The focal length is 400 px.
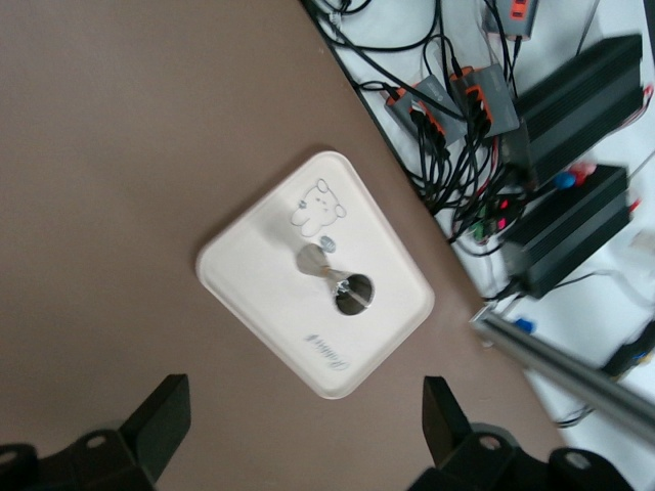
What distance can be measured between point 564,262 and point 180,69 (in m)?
0.624

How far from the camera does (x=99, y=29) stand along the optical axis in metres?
0.343

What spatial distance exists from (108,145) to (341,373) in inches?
16.30

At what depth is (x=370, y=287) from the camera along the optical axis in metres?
0.407

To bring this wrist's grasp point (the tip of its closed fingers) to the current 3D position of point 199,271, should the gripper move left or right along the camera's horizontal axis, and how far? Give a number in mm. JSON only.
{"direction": "left", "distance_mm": 135}

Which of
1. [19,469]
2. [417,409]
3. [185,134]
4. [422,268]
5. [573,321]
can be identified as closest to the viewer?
[19,469]

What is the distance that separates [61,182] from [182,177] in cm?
10.7

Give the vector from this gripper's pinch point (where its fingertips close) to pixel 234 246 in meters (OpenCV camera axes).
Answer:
(-0.099, -0.067, 0.287)

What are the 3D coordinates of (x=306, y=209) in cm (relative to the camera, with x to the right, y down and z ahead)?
(-2.9, -4.9, 47.6)

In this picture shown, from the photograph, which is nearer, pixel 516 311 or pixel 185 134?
pixel 185 134

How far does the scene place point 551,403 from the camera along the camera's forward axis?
34.39 inches

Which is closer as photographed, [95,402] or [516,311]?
[95,402]

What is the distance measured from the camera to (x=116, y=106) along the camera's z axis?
0.366m

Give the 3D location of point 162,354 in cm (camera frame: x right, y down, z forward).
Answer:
(-19.5, 12.1, 45.7)

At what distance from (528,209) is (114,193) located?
584 mm

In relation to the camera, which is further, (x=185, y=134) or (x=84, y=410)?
(x=84, y=410)

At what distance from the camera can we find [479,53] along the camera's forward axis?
520 millimetres

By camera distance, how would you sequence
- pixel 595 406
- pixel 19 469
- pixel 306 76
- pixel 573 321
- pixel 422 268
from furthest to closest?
pixel 573 321 > pixel 422 268 > pixel 595 406 > pixel 306 76 > pixel 19 469

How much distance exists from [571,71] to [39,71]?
63.1 centimetres

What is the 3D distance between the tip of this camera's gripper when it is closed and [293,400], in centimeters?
42.5

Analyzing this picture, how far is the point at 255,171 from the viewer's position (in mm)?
439

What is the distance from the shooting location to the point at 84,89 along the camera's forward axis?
1.154 feet

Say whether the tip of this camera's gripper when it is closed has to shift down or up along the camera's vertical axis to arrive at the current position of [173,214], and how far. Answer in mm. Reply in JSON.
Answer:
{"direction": "up", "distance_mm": 100}

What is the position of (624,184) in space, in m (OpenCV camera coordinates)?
(0.489, -0.109, 0.653)

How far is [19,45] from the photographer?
0.325 meters

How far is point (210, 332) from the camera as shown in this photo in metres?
0.474

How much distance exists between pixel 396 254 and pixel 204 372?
296mm
